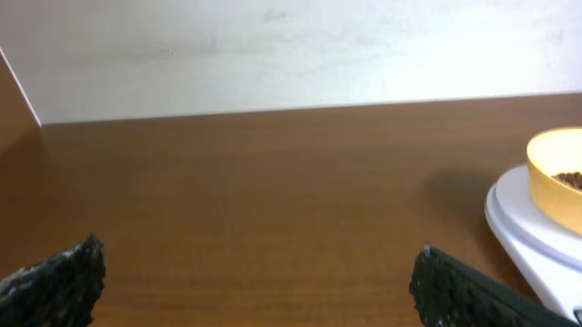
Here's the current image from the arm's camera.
The lateral shift required before the jaws line up with the scale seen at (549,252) is 0.229 m to the right.
Along the tool axis, the bowl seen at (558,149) sits beyond the tool tip by 0.207 m.
Looking down the gripper's axis, the fingertips are behind the scale by 0.129 m.
Seen from the wrist camera, the bowl is offset from the fingertips by 0.278 m to the right.
